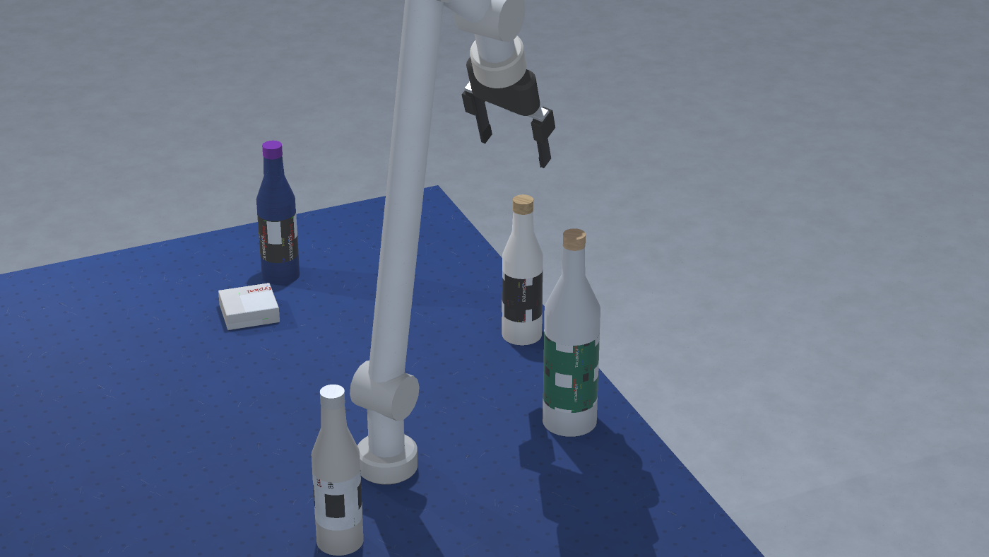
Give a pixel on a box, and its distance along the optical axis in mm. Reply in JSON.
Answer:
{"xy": [249, 306], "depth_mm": 2839}

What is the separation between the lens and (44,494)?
2.482 meters

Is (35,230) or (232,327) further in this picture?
(35,230)

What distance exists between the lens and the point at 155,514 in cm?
244.6

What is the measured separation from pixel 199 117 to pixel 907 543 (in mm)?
2471

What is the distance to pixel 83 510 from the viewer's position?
8.046 ft

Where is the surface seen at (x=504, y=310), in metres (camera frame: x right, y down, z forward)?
(0.015, 0.048, 2.782)

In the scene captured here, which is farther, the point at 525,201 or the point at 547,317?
the point at 525,201

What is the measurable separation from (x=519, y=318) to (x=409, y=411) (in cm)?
35.6

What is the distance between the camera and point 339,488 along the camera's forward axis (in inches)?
91.32

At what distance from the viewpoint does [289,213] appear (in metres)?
2.891

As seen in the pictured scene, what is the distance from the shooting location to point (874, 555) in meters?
3.572

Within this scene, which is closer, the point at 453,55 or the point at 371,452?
the point at 371,452

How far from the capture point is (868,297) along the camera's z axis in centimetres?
438.4

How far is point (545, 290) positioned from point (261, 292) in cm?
160.8

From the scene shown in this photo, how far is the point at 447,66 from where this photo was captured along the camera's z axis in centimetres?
550.4

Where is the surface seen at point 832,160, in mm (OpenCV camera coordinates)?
(900, -313, 4983)

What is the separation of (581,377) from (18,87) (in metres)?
3.270
